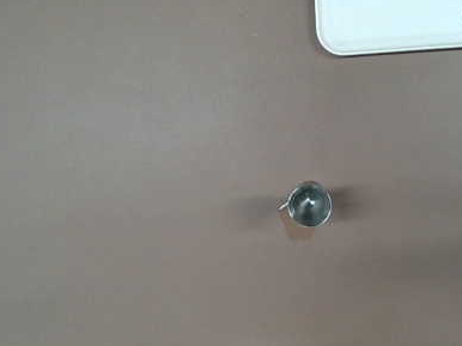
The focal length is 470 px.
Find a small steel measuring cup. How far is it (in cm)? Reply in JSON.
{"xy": [309, 205], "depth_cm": 52.6}
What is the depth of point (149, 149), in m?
0.627
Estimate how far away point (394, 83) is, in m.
0.601
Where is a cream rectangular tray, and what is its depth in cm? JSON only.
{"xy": [438, 18], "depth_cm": 58.5}
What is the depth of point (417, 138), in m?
0.609
